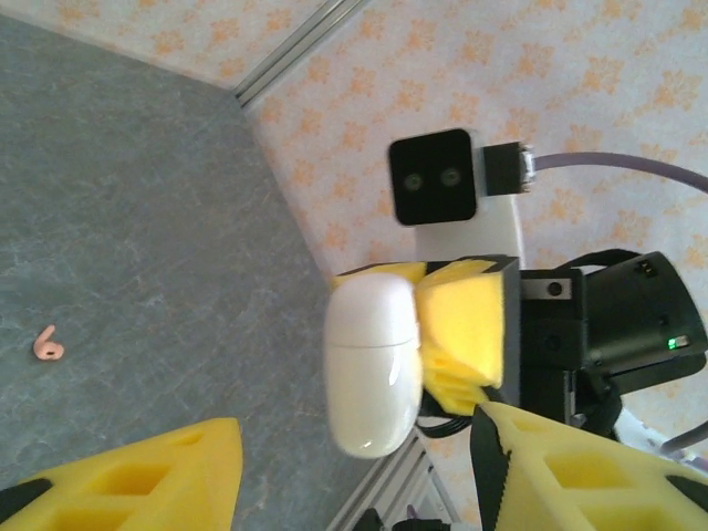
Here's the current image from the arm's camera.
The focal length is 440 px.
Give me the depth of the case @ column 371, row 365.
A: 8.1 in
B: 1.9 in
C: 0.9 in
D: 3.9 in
D
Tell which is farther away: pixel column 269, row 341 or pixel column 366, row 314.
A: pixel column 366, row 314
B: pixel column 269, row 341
B
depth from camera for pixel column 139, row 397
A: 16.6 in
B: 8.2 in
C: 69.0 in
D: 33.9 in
A
